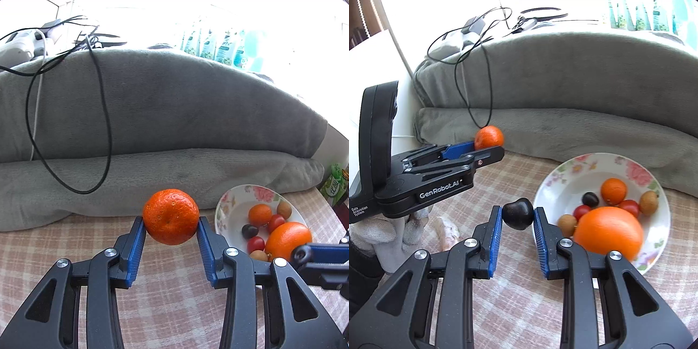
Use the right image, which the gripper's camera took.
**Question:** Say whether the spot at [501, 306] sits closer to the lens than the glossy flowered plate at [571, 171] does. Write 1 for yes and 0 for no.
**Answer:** 1

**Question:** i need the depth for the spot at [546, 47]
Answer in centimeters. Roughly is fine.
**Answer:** About 18 centimeters

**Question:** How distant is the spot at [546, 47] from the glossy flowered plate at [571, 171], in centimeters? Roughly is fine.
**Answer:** About 18 centimeters

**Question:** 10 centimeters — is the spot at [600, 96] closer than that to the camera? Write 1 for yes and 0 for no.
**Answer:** 0

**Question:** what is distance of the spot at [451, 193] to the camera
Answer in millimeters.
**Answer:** About 123 millimeters

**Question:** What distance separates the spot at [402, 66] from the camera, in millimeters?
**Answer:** About 303 millimeters

